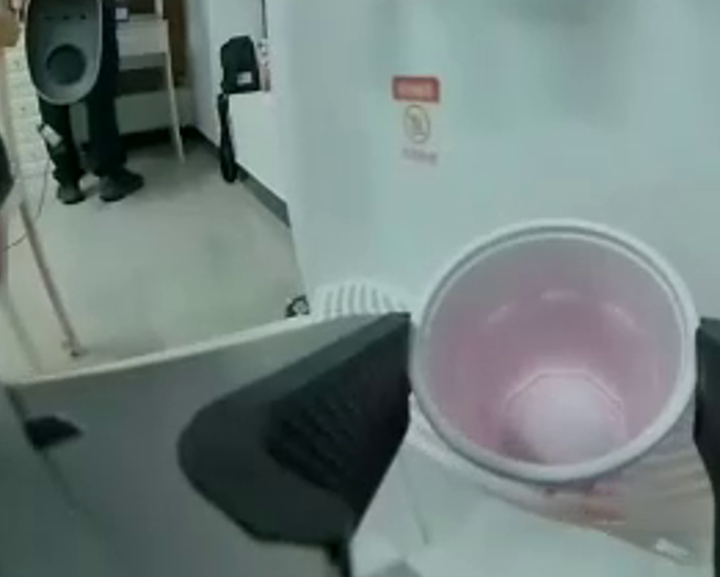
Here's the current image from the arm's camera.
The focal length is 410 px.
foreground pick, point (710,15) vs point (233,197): point (710,15)
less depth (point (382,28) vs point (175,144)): point (382,28)
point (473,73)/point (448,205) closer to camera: point (473,73)
